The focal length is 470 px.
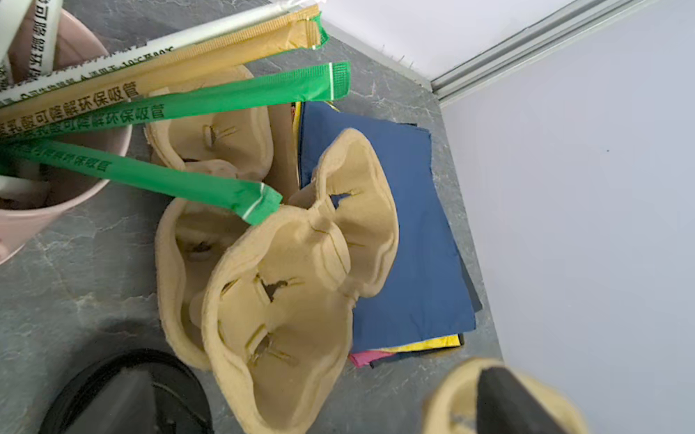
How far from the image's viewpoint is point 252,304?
30.7 cm

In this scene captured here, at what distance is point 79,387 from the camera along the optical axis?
25.5 centimetres

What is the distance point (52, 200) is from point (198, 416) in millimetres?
138

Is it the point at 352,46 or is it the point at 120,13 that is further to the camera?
the point at 352,46

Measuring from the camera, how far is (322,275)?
1.016 feet

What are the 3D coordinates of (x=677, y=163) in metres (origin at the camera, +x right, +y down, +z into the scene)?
(0.403, -0.067, 0.615)

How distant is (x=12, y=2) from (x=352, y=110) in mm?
415

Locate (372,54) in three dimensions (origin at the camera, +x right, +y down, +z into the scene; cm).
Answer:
(3.6, -21.8, 65.1)

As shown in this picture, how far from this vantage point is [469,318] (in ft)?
1.618

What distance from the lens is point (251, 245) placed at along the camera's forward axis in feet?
0.845

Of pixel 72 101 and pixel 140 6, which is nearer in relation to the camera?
pixel 72 101

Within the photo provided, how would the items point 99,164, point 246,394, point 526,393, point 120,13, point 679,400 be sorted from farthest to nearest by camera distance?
1. point 679,400
2. point 120,13
3. point 246,394
4. point 99,164
5. point 526,393

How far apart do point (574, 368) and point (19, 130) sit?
0.676 m

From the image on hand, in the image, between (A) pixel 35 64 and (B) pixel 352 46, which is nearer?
(A) pixel 35 64

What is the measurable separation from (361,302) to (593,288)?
0.407 m

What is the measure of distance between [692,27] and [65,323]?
74.4 cm

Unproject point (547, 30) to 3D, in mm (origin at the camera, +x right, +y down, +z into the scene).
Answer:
(296, -262, 696)

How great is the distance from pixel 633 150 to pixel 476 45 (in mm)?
255

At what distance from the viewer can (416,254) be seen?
0.482 m

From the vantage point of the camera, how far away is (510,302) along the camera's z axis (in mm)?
724

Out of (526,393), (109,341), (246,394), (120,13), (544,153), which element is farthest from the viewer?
(544,153)

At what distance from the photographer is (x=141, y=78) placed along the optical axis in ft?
0.625

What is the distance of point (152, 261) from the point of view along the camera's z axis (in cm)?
32.0
